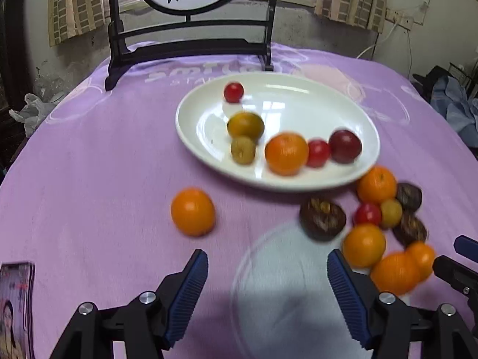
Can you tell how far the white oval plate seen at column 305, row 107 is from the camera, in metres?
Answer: 0.326 metres
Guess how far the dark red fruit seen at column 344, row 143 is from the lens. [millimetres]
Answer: 229 millimetres
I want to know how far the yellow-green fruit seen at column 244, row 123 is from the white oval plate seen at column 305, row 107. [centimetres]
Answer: 14.2 centimetres
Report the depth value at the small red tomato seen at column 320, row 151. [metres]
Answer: 0.226 metres
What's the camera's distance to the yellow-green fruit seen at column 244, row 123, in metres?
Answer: 0.229 metres
